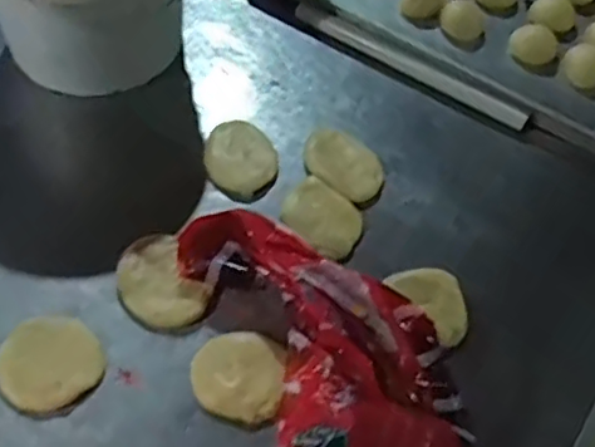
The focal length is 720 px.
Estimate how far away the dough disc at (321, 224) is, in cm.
66.5
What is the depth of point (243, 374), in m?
0.57
